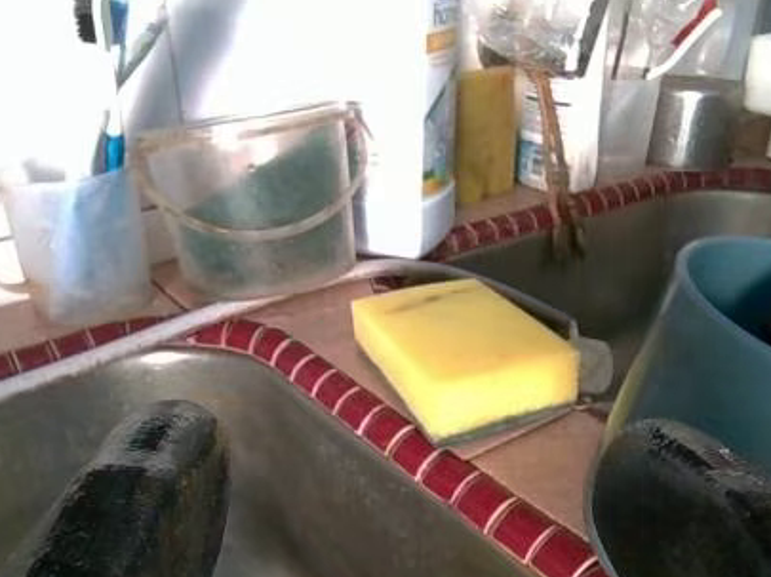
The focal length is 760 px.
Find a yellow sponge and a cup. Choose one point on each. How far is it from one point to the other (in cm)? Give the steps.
Yellow sponge: at (471, 360), depth ≈ 31.6 cm
Cup: at (77, 227), depth ≈ 38.7 cm
Offset in the image plane ≈ 20.3 cm
Depth offset = 38.7 - 31.6 = 7.1 cm
Distance = sqrt(offset in the image plane^2 + depth offset^2) = sqrt(20.3^2 + 7.1^2) = 21.5 cm
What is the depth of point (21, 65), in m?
0.401
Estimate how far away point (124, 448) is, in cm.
8.4
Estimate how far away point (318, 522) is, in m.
0.394
